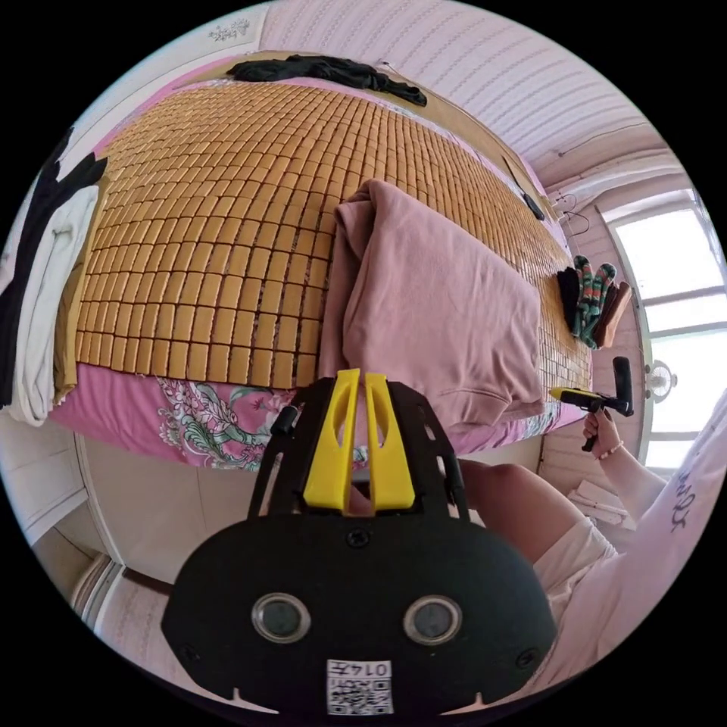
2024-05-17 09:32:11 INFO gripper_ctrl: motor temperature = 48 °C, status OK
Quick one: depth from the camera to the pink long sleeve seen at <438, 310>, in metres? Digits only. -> 0.225
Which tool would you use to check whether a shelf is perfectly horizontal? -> A spirit level
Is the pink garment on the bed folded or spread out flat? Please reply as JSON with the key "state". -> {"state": "folded"}
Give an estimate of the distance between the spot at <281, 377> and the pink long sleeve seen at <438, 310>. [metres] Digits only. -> 0.182
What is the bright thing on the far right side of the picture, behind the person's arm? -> It is a window with daylight coming through it.
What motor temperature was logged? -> 48 °C
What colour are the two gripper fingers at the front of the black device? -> The gripper fingers are yellow.
